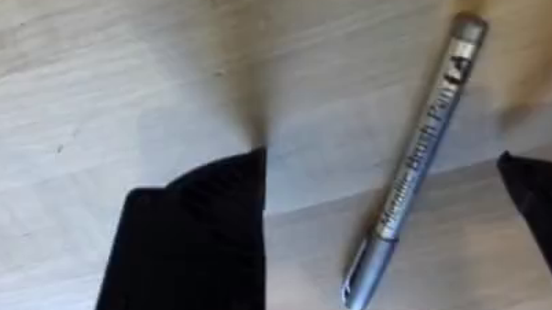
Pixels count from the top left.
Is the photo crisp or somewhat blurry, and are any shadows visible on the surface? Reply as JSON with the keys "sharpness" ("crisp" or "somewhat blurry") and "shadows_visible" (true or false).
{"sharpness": "somewhat blurry", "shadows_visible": true}
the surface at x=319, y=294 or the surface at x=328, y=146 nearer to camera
The surface at x=328, y=146 is nearer.
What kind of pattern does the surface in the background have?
It has a pale, streaky wood-grain pattern.
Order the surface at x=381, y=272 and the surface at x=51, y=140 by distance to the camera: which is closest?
I'd say the surface at x=51, y=140.
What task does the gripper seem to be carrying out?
Picking up a pen
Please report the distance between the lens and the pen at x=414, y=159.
It's roughly 20.9 centimeters from the lens.
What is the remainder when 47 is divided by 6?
5
